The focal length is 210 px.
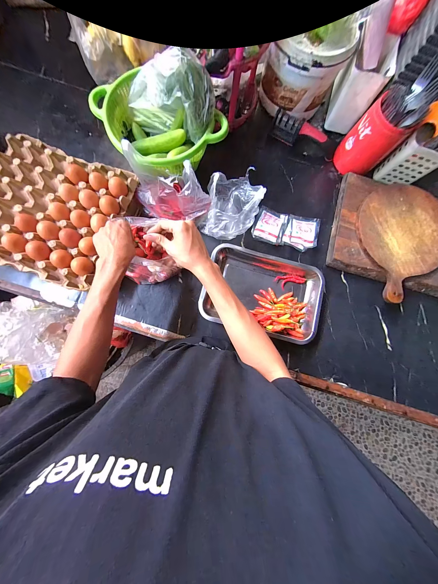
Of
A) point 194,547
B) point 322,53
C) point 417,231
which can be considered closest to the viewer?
point 194,547

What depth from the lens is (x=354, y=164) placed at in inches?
23.46

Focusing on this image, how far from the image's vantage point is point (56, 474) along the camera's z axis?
152mm

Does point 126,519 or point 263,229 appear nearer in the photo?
point 126,519

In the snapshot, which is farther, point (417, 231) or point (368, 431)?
point (368, 431)

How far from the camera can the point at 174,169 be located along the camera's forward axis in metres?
0.498

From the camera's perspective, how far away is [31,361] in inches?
24.79

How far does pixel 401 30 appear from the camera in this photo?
49.6 cm

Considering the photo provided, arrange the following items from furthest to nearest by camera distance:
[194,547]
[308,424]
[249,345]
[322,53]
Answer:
[322,53], [249,345], [308,424], [194,547]

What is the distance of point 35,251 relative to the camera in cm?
43.4

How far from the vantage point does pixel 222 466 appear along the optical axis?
177 mm

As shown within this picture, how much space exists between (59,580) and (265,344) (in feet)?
1.031

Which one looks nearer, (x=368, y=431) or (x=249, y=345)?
(x=249, y=345)

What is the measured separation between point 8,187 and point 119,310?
371 millimetres

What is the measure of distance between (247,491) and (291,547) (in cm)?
3.9

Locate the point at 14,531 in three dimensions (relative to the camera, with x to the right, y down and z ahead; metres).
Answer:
(-0.123, 0.144, 0.125)

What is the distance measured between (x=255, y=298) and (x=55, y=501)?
48.4cm

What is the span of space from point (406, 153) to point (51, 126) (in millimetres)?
973

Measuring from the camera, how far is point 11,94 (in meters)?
0.595

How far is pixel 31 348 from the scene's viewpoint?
2.045 feet

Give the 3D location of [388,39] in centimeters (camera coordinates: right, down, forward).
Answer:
(44.0, -65.3, 53.6)

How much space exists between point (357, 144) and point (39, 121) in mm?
892

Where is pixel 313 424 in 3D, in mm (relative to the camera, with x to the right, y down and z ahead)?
(105, 148, 230)
